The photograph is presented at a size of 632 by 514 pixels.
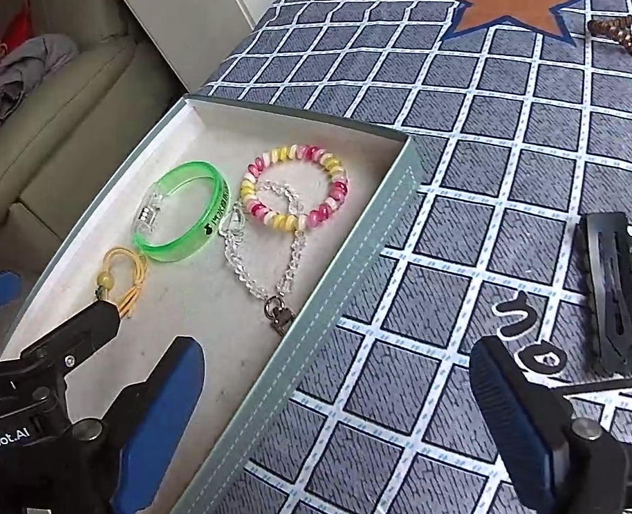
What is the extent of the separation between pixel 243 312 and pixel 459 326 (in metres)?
0.11

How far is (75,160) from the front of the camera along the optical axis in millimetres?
916

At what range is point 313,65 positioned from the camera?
33.3cm

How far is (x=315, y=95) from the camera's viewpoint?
12.12 inches

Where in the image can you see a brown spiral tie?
(627, 34)

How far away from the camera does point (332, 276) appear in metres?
0.19

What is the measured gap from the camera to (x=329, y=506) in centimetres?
16.7

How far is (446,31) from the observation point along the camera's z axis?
0.970 feet

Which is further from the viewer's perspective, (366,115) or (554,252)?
(366,115)

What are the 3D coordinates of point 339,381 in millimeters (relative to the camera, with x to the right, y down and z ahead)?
(11, 59, 196)

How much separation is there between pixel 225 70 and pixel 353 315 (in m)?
0.29

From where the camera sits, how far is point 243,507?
0.18 meters

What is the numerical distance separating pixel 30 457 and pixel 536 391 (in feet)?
0.36

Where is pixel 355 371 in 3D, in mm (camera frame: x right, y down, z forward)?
(18, 54, 196)

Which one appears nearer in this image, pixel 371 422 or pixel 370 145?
pixel 371 422

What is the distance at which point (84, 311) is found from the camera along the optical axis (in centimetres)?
16.7

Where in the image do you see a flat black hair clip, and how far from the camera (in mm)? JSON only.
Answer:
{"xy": [613, 294], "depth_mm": 159}

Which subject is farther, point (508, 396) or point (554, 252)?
point (554, 252)

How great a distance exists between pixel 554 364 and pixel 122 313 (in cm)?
25.2
